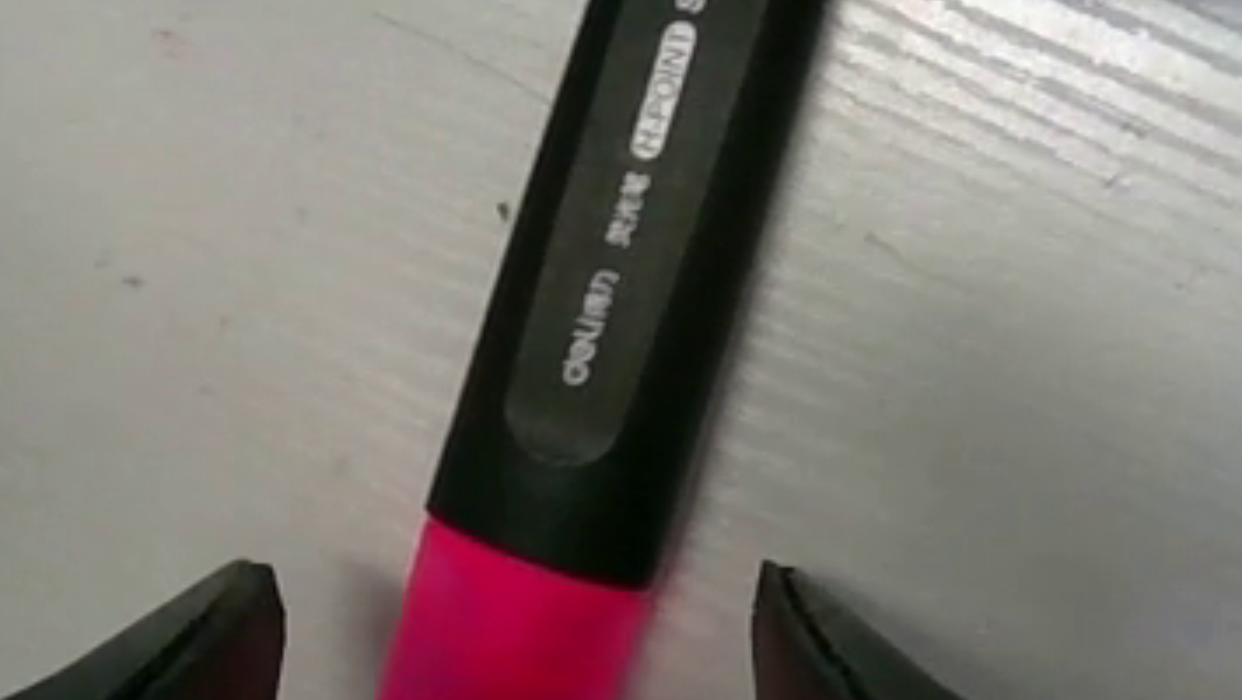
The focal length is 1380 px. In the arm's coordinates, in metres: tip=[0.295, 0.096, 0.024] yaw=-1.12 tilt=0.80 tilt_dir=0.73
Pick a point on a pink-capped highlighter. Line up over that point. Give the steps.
Pink-capped highlighter: pixel (582, 414)
Going straight down, the gripper lands at: (516, 594)
Offset right in the picture ≈ 0.007 m
Offset up in the picture ≈ 0.020 m
Picture right, in the arm's axes = (cos(yaw), sin(yaw)) = (cos(-1.12), sin(-1.12)) = (0.436, -0.900)
Picture up, in the arm's axes = (-sin(yaw), cos(yaw)) = (0.900, 0.436)
Move = offset right × picture right + offset up × picture up = 0.007 × (0.436, -0.900) + 0.020 × (0.900, 0.436) = (0.021, 0.002) m
Target = tip + move = (0.295, 0.096) + (0.021, 0.002) = (0.316, 0.098) m
Length of the move = √(0.021² + 0.002²) = 0.021 m
Lined up before moving (within 0.02 m)? 0.021 ≥ 0.02, so no
